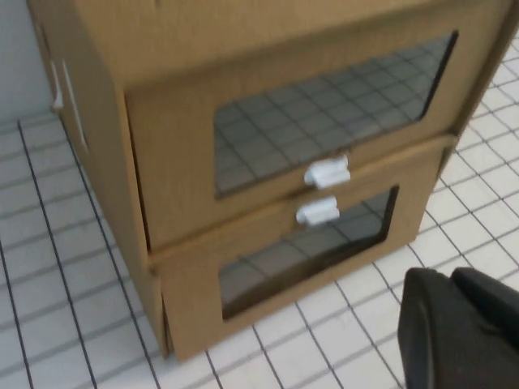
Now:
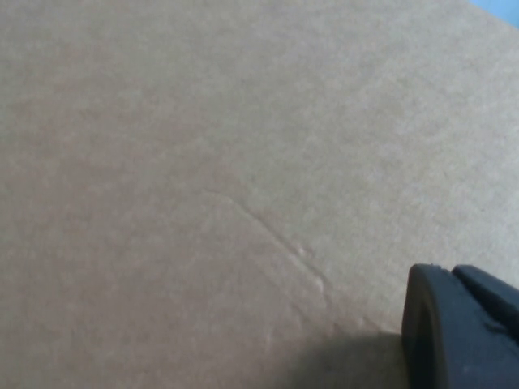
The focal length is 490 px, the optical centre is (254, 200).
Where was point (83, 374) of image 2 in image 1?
out of view
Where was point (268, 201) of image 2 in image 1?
out of view
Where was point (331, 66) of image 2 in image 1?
out of view
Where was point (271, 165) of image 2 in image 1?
out of view
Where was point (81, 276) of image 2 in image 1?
out of view
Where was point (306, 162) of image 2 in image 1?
out of view
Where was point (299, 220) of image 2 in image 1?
out of view
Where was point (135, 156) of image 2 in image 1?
out of view
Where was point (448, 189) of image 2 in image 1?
out of view
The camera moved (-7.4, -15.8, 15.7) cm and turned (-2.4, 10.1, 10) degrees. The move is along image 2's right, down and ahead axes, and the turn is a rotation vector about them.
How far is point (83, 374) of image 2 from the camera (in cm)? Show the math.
In image 1: out of view, so can't triangulate
Depth ≈ 11.0 cm
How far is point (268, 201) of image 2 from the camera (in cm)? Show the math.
In image 1: out of view, so can't triangulate
Depth ≈ 14.6 cm
